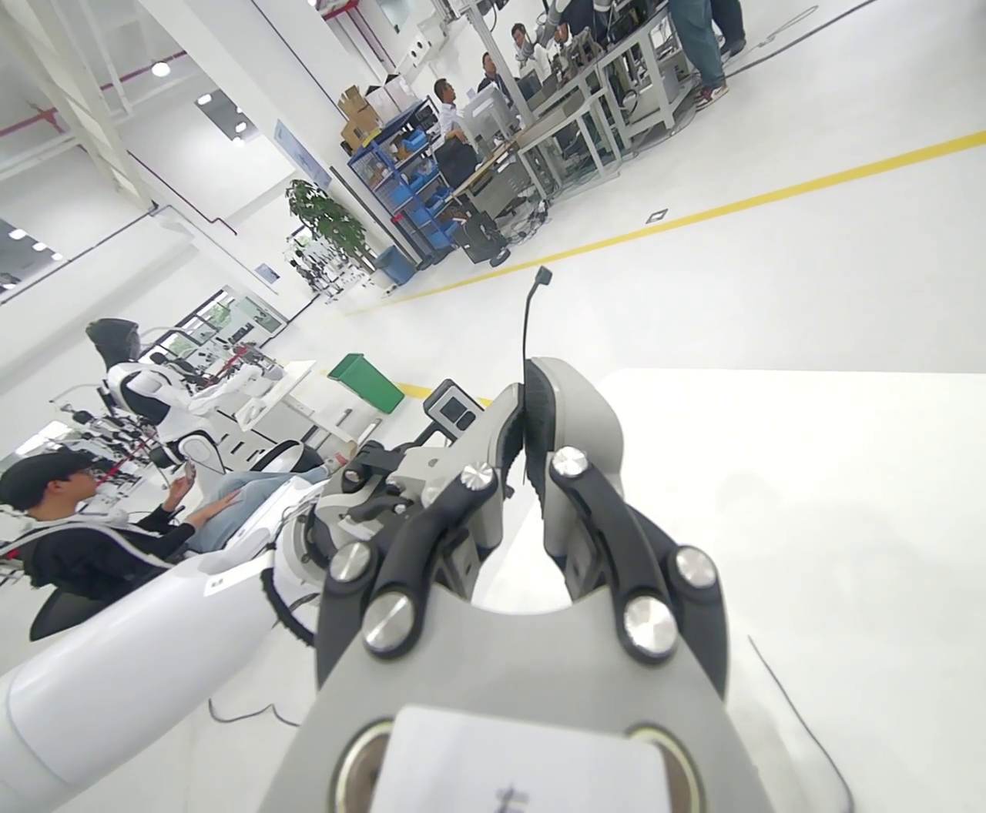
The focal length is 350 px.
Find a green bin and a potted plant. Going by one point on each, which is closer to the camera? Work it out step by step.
Green bin: at (354, 371), depth ≈ 233.8 cm
Potted plant: at (310, 204), depth ≈ 455.9 cm
Depths: 233.8 < 455.9
Closer: green bin
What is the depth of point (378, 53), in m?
5.35
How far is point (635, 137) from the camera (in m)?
3.45
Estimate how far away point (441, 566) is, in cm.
7.3
